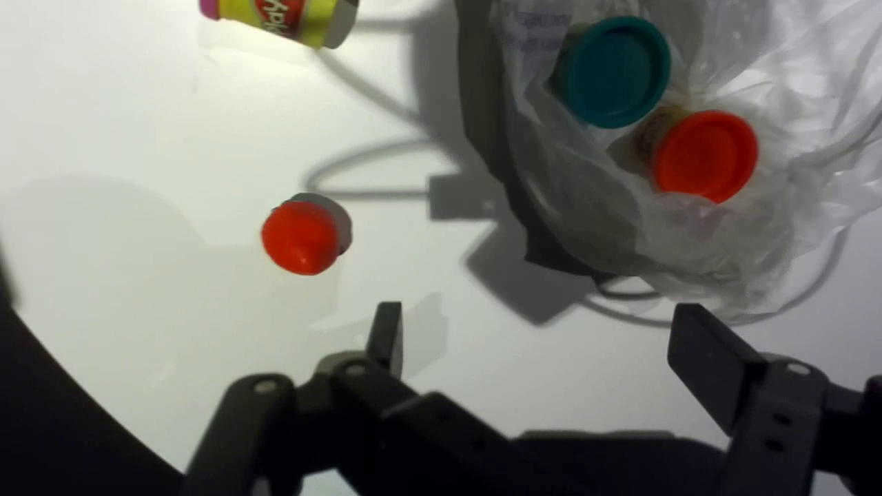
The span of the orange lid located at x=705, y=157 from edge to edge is 2.0 in.
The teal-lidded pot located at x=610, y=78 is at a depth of 9.6 in.
